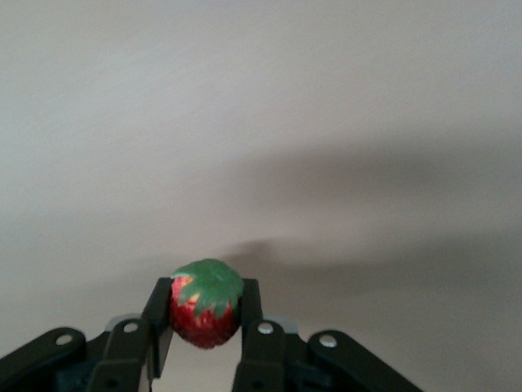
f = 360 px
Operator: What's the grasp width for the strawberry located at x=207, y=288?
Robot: 0.026 m
